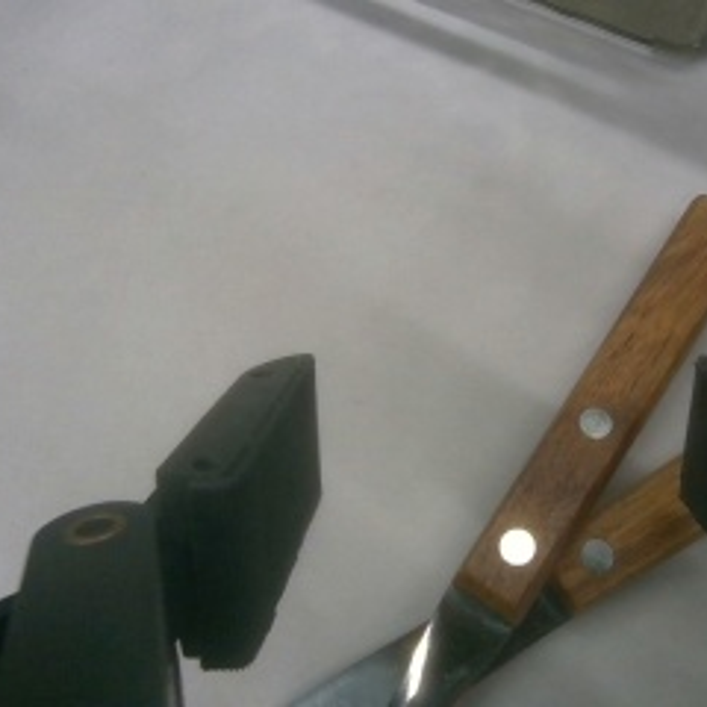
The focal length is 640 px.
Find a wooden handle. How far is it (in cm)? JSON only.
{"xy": [502, 575], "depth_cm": 10.7}
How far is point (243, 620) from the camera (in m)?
0.07
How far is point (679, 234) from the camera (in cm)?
13.4
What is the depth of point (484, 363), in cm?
14.2
